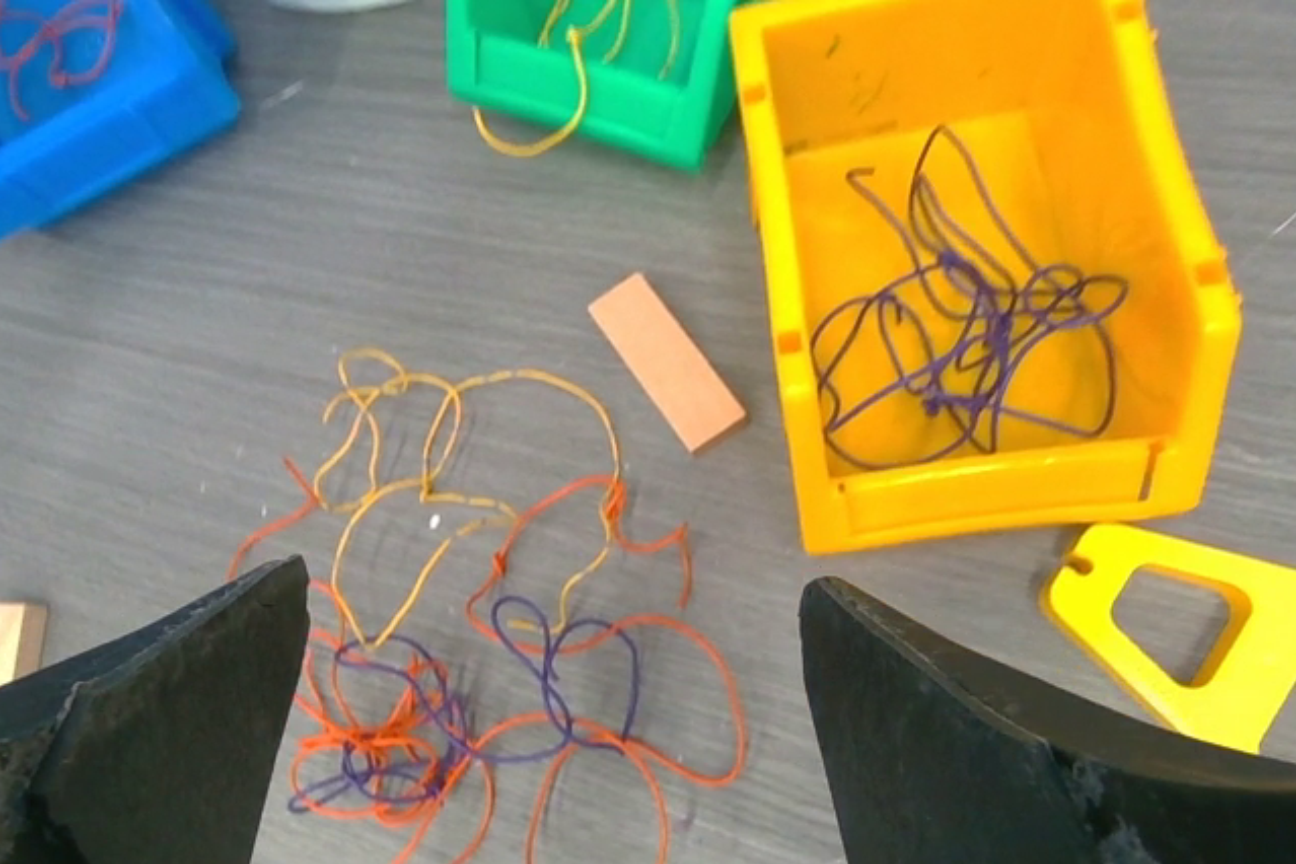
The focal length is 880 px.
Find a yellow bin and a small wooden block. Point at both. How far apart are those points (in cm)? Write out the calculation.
Yellow bin: at (1031, 72), depth ~ 31.2 cm
Small wooden block: at (690, 394), depth ~ 33.5 cm
Gap across the image ~ 16.5 cm
Depth gap = 33.5 - 31.2 = 2.3 cm
Distance = sqrt(gap across the image**2 + depth gap**2) = sqrt(16.5**2 + 2.3**2) = 16.7 cm
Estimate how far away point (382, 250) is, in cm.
40.0
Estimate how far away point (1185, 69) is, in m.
0.330
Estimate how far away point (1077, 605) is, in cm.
28.2
